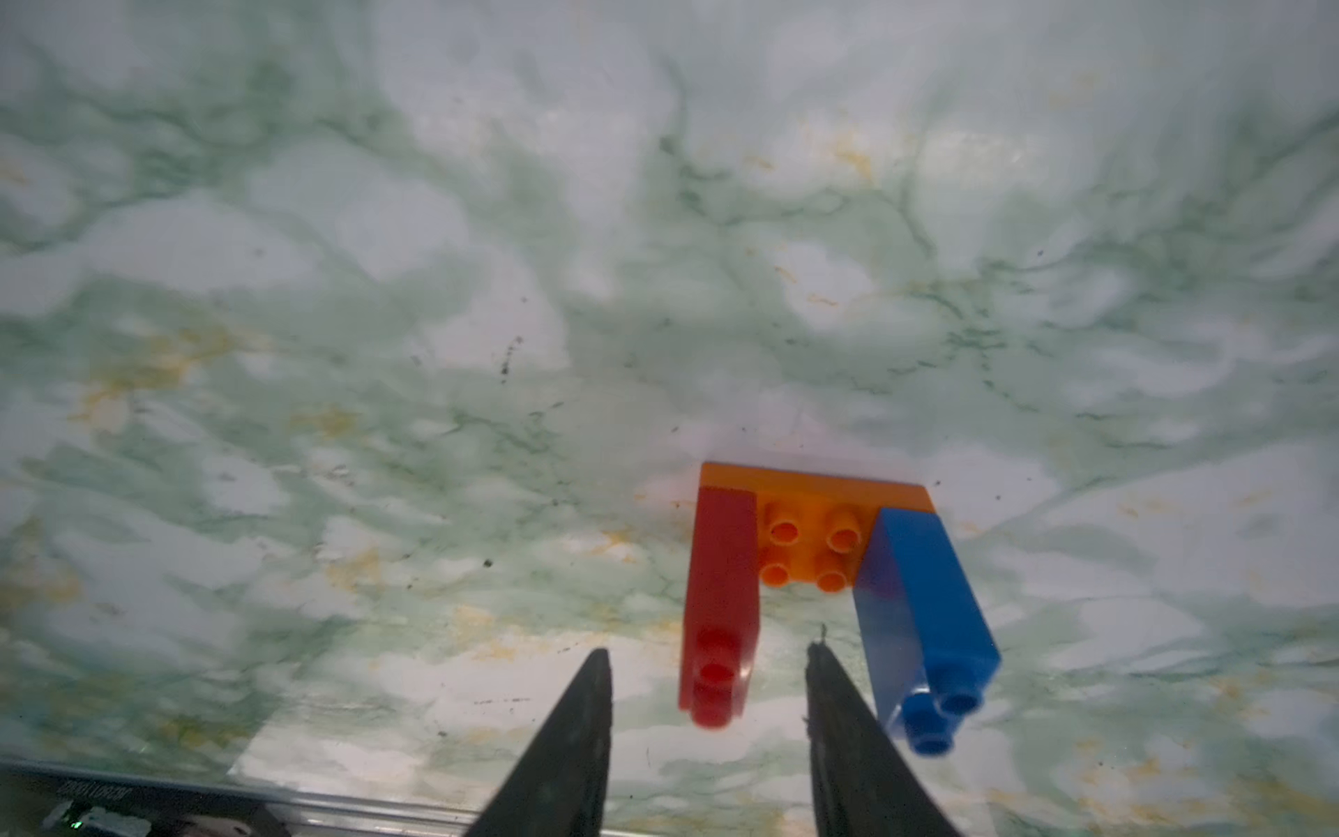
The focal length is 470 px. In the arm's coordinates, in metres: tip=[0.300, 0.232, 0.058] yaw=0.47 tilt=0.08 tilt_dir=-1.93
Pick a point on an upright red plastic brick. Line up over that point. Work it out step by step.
Upright red plastic brick: at (720, 580)
Spot straight below the gripper: (720, 675)
Error right in the image ≈ -0.001 m
Error up in the image ≈ 0.009 m
Image right, in the arm's axes = (cos(yaw), sin(yaw)) = (cos(0.47), sin(0.47)) = (0.892, 0.453)
Image up, in the arm's axes = (-sin(yaw), cos(yaw)) = (-0.453, 0.892)
Move = error right * image right + error up * image up = -0.001 * (0.892, 0.453) + 0.009 * (-0.453, 0.892) = (-0.005, 0.008) m
New position = tip + move = (0.300, 0.232) + (-0.005, 0.008) = (0.295, 0.240) m
Length of the move = sqrt((-0.005)^2 + 0.008^2) = 0.009 m
Lined up before moving (within 0.02 m)? 0.009 < 0.02, so yes
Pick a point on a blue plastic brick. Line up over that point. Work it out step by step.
Blue plastic brick: at (922, 601)
Spot straight below the gripper: (720, 675)
Error right in the image ≈ 0.042 m
Error up in the image ≈ 0.009 m
Image right, in the arm's axes = (cos(yaw), sin(yaw)) = (cos(0.47), sin(0.47)) = (0.892, 0.453)
Image up, in the arm's axes = (-sin(yaw), cos(yaw)) = (-0.453, 0.892)
Move = error right * image right + error up * image up = 0.042 * (0.892, 0.453) + 0.009 * (-0.453, 0.892) = (0.033, 0.027) m
New position = tip + move = (0.300, 0.232) + (0.033, 0.027) = (0.333, 0.259) m
Length of the move = sqrt(0.033^2 + 0.027^2) = 0.043 m
Lined up before moving (within 0.02 m)? 0.043 >= 0.02, so no
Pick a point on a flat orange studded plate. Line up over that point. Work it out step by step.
Flat orange studded plate: at (810, 486)
Spot straight below the gripper: (720, 675)
Error right in the image ≈ 0.022 m
Error up in the image ≈ 0.012 m
Image right, in the arm's axes = (cos(yaw), sin(yaw)) = (cos(0.47), sin(0.47)) = (0.892, 0.453)
Image up, in the arm's axes = (-sin(yaw), cos(yaw)) = (-0.453, 0.892)
Move = error right * image right + error up * image up = 0.022 * (0.892, 0.453) + 0.012 * (-0.453, 0.892) = (0.014, 0.021) m
New position = tip + move = (0.300, 0.232) + (0.014, 0.021) = (0.314, 0.253) m
Length of the move = sqrt(0.014^2 + 0.021^2) = 0.025 m
Lined up before moving (within 0.02 m)? 0.025 >= 0.02, so no
